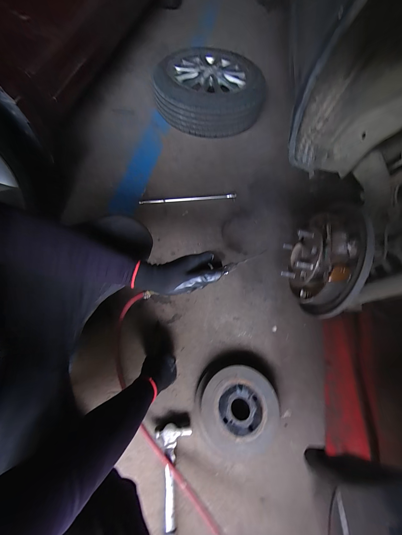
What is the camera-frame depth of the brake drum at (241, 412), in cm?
58.5
